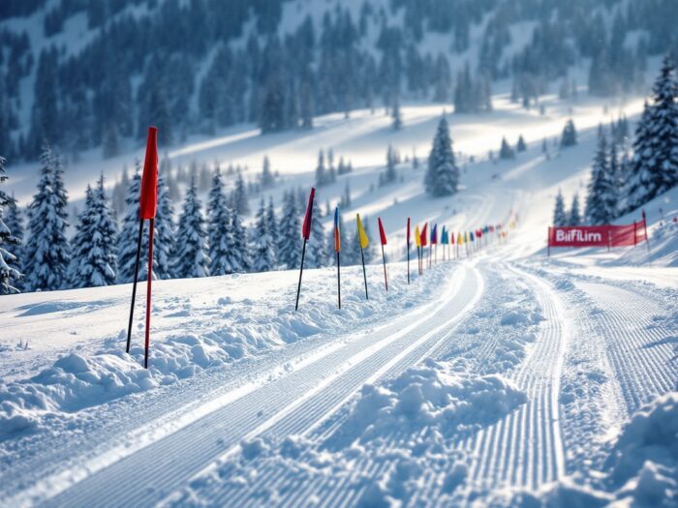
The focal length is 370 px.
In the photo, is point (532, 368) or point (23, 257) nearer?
point (532, 368)

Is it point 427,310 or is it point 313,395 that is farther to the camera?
point 427,310

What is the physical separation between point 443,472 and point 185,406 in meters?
2.78

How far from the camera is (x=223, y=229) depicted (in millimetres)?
30157

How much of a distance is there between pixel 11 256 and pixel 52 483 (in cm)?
1780

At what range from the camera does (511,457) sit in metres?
2.95

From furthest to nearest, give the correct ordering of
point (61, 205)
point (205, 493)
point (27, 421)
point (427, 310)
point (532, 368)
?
point (61, 205) > point (427, 310) > point (532, 368) > point (27, 421) > point (205, 493)

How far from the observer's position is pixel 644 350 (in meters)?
5.20

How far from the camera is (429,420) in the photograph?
3558mm

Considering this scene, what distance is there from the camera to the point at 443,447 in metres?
3.12

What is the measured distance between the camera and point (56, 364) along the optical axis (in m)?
4.69

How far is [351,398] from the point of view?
4171 mm

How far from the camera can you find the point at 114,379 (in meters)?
4.59

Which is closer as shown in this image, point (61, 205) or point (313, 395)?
point (313, 395)

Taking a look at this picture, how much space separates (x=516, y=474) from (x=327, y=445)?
1502 mm

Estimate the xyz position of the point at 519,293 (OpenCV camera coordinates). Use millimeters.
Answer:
(5769, 1273, 11791)

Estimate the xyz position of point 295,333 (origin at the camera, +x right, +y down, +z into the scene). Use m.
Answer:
(-0.88, 1.62, 7.54)

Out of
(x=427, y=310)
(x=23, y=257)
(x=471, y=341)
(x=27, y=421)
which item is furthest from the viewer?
(x=23, y=257)

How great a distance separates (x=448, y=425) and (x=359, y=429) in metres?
0.86

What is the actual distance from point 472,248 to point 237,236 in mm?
36733

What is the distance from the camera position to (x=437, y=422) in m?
3.56

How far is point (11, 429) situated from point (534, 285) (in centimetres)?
1445

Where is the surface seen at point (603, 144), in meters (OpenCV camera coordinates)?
(30.02, -12.39, 41.79)
